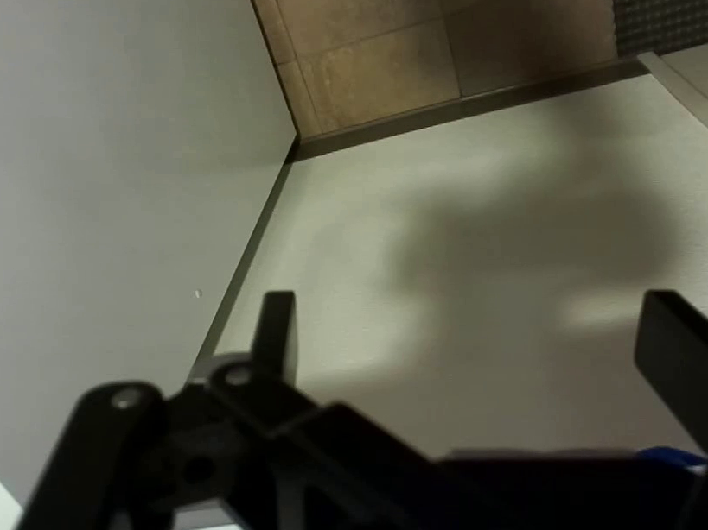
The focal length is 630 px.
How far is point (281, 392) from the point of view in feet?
0.365

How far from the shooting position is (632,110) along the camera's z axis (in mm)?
1230

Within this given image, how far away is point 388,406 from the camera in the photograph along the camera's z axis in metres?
0.761

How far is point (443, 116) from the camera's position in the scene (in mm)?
1472

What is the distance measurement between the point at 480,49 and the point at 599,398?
995 mm

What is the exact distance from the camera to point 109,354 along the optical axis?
65.8 cm

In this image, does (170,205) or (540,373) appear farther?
(170,205)

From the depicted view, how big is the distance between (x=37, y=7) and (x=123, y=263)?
278 millimetres

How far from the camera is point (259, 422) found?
0.103 m

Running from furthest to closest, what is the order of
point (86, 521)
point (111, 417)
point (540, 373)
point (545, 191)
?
point (545, 191) → point (540, 373) → point (111, 417) → point (86, 521)

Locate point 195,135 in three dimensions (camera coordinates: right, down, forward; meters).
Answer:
(-0.240, -0.196, 0.954)

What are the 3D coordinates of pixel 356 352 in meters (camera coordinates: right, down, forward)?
(0.003, 0.118, 0.857)

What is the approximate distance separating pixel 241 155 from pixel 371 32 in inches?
20.45

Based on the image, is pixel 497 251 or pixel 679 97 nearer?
pixel 497 251

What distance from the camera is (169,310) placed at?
78.9cm

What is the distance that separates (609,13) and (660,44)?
0.143 m

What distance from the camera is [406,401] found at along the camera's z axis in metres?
0.758

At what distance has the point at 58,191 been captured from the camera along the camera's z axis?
2.036 ft

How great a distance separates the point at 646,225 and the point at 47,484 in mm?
954

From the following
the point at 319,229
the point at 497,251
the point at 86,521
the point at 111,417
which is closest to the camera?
the point at 86,521

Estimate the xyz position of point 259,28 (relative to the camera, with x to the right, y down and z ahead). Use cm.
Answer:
(-21.6, -54.1, 143.6)

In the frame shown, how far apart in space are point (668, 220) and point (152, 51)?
0.767 m
